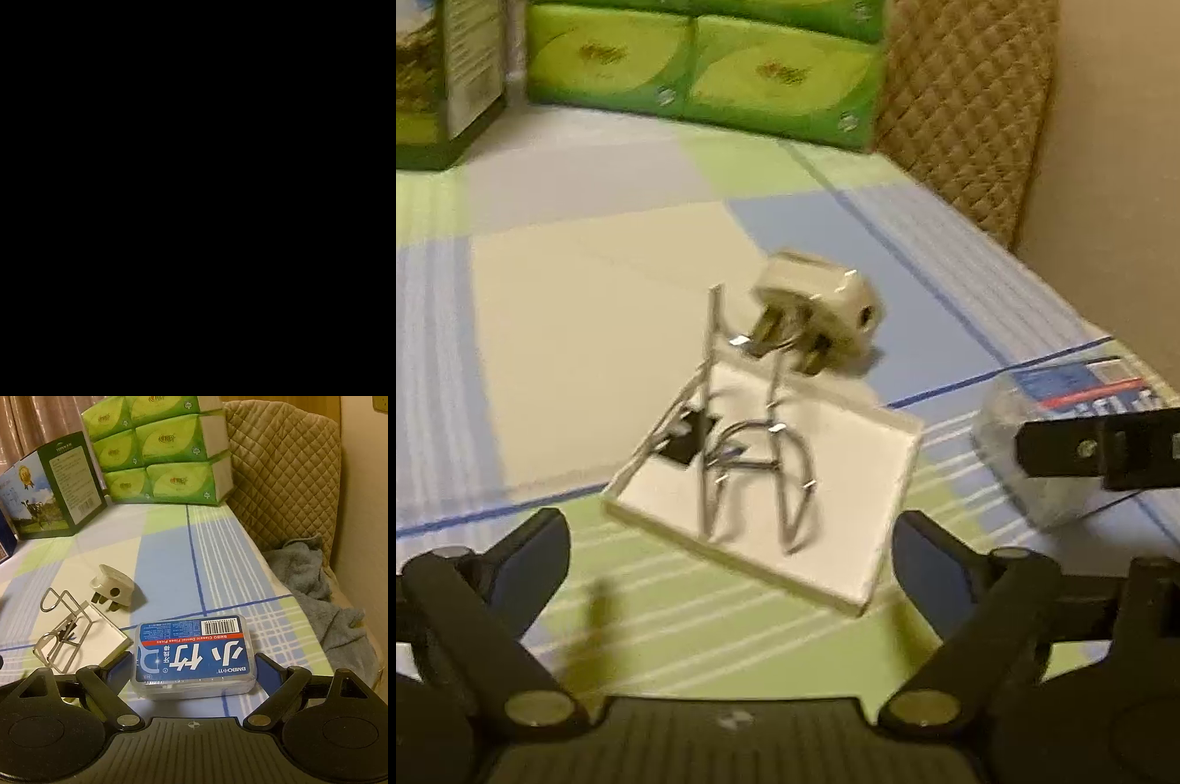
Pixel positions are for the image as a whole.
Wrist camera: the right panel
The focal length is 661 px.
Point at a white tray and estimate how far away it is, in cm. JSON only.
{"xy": [862, 477], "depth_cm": 22.7}
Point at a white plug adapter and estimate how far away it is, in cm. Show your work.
Location: (821, 313)
Edges: (754, 293), (873, 336)
Size in the image = √((873 − 754)² + (336 − 293)²) = 127 px
Real size ≈ 5.0 cm
Depth = focal length × real size / size in the image = 661 × 5.0 / 127 = 26.0 cm
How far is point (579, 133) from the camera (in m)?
0.429
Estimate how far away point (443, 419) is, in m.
0.223
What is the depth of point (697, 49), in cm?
42.0
